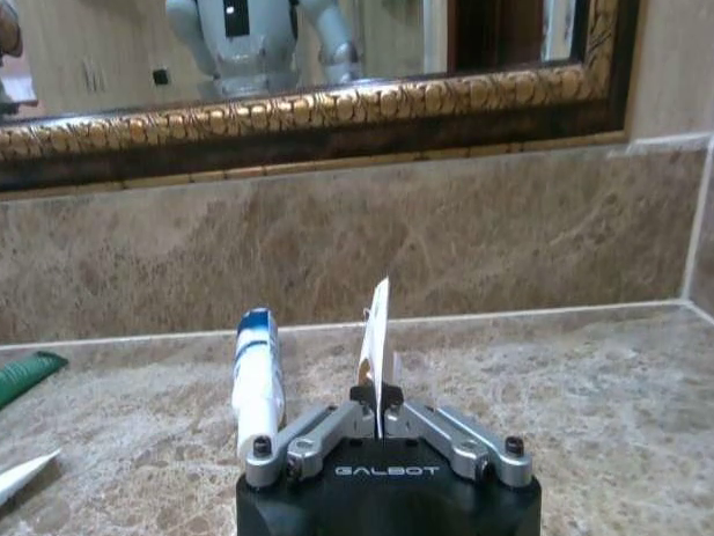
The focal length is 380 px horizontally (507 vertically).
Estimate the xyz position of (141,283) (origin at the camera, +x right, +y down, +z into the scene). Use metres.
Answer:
(-0.230, 0.012, 0.401)

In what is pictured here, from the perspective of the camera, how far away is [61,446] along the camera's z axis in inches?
11.45

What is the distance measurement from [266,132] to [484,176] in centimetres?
20.8

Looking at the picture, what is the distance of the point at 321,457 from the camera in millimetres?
133

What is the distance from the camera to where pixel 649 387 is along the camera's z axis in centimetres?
28.9

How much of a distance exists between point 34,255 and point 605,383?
554 mm

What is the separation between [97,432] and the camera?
0.30 meters

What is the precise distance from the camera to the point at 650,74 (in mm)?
350

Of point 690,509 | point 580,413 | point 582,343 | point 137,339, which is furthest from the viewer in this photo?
point 137,339

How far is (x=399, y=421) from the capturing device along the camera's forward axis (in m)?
0.18

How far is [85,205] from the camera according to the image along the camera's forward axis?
38.3cm

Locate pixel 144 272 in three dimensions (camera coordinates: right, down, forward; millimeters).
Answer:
(-226, 4, 398)

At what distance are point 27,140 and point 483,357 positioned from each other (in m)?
0.45

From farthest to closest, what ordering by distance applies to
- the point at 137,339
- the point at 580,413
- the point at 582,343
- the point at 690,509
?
the point at 137,339
the point at 582,343
the point at 580,413
the point at 690,509

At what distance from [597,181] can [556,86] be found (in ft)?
0.28

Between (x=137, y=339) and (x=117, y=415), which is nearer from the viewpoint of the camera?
(x=117, y=415)

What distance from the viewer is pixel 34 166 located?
14.62 inches

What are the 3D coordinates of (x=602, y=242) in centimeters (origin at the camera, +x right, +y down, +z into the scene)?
(24.2, -1.9, 37.3)

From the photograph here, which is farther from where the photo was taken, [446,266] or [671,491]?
[446,266]

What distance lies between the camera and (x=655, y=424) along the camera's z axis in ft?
0.85

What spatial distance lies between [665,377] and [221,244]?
0.40 meters

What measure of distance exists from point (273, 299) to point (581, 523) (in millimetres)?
298

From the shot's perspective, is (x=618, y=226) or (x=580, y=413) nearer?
(x=580, y=413)
